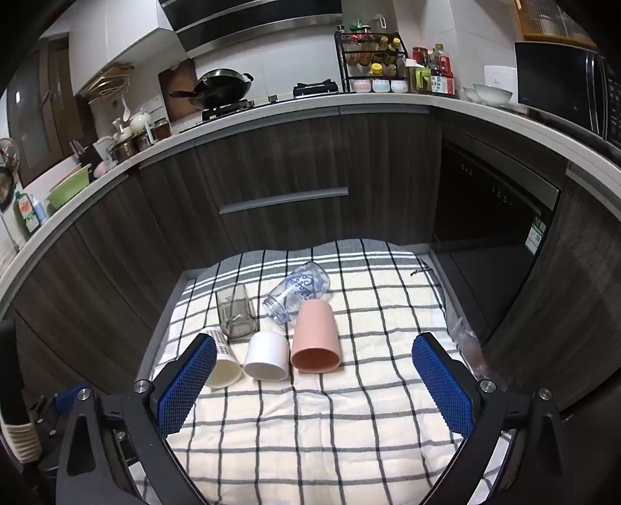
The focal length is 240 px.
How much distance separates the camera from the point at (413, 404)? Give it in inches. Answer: About 11.1 inches
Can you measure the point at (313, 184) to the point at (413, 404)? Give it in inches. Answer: About 34.3 inches
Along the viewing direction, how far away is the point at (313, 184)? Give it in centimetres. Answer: About 95.2 centimetres
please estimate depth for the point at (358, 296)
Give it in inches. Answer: About 18.1 inches
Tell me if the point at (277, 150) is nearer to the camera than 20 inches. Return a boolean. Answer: False
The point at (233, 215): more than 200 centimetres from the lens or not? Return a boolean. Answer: False
